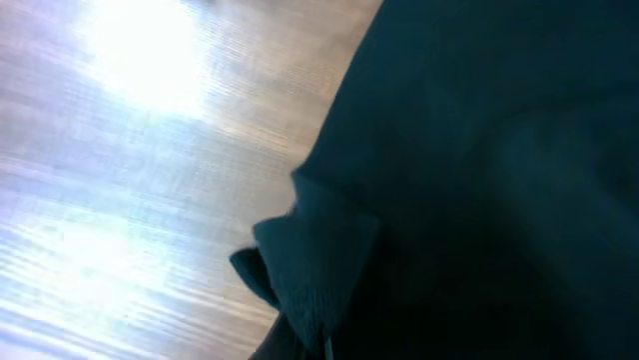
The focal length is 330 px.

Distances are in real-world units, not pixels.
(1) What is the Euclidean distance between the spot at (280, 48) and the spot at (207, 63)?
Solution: 57 millimeters
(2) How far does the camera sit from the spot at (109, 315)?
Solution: 278 millimeters
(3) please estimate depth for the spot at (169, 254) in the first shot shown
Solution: 273 millimeters
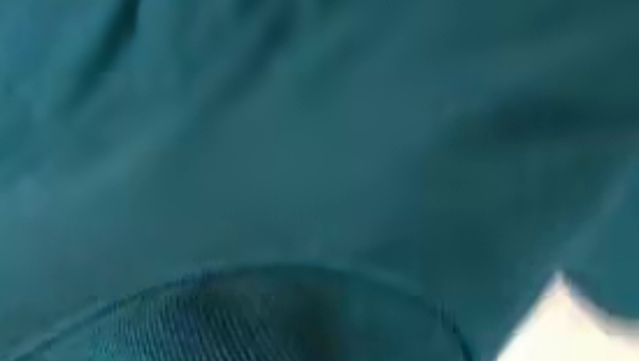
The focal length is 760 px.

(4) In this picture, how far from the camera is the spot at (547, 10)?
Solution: 354 millimeters
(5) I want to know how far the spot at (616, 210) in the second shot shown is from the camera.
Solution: 344 millimeters
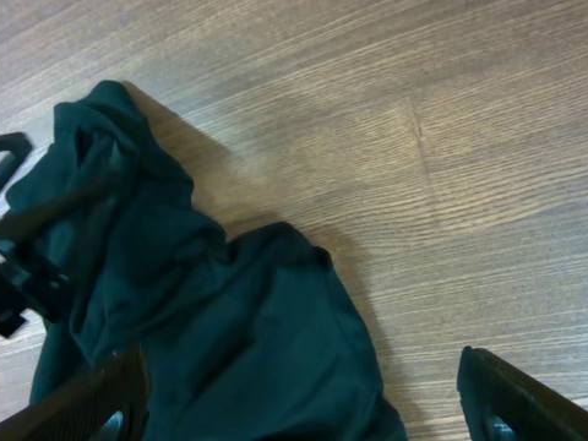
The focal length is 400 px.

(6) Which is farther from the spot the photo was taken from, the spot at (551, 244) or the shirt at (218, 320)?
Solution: the shirt at (218, 320)
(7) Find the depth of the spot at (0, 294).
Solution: 205 millimeters
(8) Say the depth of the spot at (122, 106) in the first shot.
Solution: 251 millimeters
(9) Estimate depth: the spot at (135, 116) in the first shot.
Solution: 253 millimeters
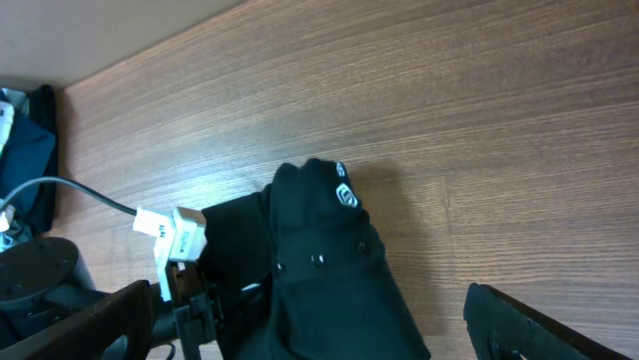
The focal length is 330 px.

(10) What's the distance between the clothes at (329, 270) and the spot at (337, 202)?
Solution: 51 millimeters
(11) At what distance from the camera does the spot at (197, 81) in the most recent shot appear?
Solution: 461 millimeters
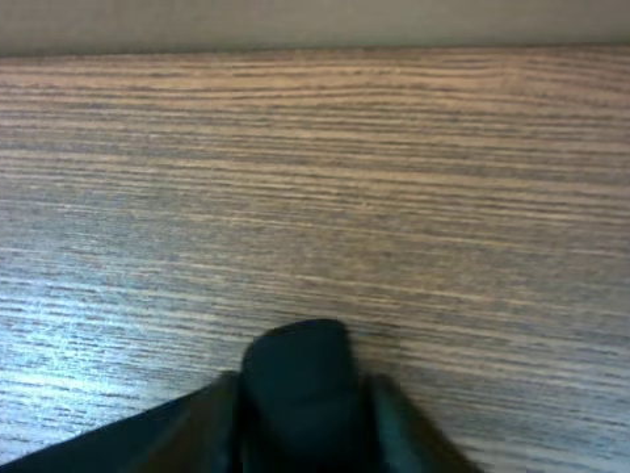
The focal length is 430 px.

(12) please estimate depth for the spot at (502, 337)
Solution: 106 millimeters
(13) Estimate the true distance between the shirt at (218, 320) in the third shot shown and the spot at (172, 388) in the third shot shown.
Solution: 63 millimeters
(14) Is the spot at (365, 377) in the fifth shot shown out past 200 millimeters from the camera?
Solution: no
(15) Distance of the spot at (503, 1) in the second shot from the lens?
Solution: 361 millimeters
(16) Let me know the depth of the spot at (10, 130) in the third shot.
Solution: 389 millimeters
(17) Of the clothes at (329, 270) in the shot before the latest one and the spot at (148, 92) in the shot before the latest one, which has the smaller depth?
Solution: the clothes at (329, 270) in the shot before the latest one
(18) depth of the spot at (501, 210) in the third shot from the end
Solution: 255 millimeters
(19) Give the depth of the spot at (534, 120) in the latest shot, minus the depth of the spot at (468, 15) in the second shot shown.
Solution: -243 millimeters
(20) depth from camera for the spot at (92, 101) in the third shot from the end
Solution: 331 millimeters
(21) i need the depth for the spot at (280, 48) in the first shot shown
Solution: 254 millimeters
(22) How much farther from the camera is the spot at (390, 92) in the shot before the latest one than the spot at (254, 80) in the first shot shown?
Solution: 88 millimeters
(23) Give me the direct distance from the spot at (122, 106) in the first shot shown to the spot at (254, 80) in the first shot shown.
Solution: 104 millimeters
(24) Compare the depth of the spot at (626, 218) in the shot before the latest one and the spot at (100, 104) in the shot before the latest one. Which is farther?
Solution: the spot at (100, 104) in the shot before the latest one
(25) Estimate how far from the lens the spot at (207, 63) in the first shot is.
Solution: 251 millimeters
